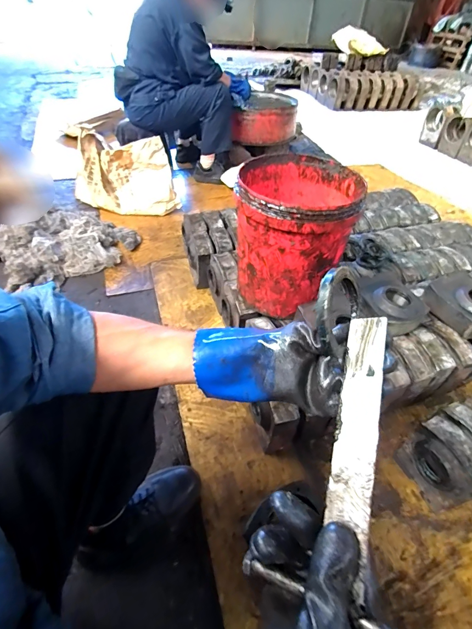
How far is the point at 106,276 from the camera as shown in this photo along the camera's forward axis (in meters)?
1.343

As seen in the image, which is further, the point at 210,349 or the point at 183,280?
the point at 183,280

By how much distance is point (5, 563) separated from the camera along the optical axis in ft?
1.085

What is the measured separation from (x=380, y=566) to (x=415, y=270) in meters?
0.929

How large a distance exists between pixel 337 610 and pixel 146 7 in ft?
7.203

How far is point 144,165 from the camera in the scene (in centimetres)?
171.3

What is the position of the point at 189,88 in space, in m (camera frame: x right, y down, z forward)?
(-0.253, -1.219, 1.738)

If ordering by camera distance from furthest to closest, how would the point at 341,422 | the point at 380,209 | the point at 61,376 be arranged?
the point at 380,209, the point at 61,376, the point at 341,422

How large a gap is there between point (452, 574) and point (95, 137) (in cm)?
213.2

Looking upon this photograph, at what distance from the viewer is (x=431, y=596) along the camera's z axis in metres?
0.668

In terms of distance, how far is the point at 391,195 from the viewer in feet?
5.425

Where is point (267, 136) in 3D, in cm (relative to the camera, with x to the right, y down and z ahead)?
(20.8, -119.3, 216.9)

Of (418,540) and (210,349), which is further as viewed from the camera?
(418,540)

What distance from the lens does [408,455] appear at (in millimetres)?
819

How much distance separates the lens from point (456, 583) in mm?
686

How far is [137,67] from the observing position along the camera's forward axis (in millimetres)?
1688

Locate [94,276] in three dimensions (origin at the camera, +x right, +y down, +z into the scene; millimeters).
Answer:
(-591, -157, 1346)

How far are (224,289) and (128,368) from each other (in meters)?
0.734

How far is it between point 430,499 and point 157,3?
7.129ft

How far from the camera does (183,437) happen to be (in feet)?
2.845

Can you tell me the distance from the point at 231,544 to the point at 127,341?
1.915 ft

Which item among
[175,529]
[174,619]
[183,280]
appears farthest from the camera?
[183,280]

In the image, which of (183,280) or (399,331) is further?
(183,280)
